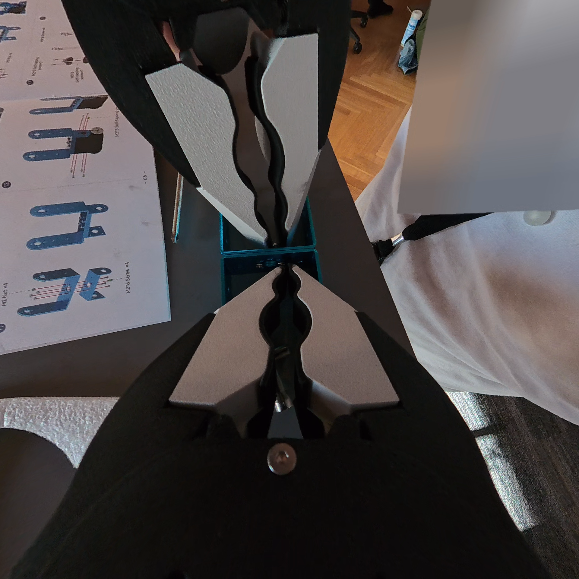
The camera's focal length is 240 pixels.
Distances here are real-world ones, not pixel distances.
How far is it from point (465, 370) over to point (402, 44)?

300.8 cm

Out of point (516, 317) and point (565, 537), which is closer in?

point (516, 317)

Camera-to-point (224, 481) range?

4.7 cm

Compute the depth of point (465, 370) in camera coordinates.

26.1 cm

